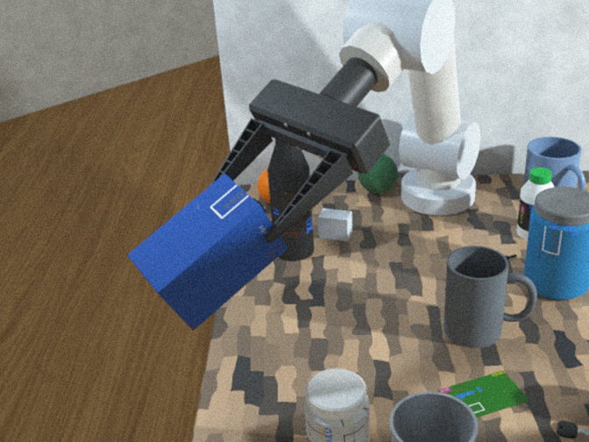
(1) As seen in the photo, which lies farther from the camera: the key at (x=573, y=431) or the block at (x=335, y=224)?
Solution: The block
(2) Of the point at (x=443, y=324) and the point at (x=355, y=180), which is a longer way from the camera?
Solution: The point at (x=355, y=180)
(3) If I'm looking through this camera, how far away is the ball at (x=379, y=175)? Answer in cm.
Solution: Approx. 124.7 cm
(4) Range to the point at (x=500, y=431)? Answer in cm.
Solution: Approx. 82.4 cm
(5) Does the point at (x=230, y=213) lie beyond 50 cm of the camera? Answer yes or no.
Solution: Yes
(6) What depth would a depth sensor at the camera report for the card at (x=487, y=393)? Answer in cm.
Solution: Approx. 87.4 cm
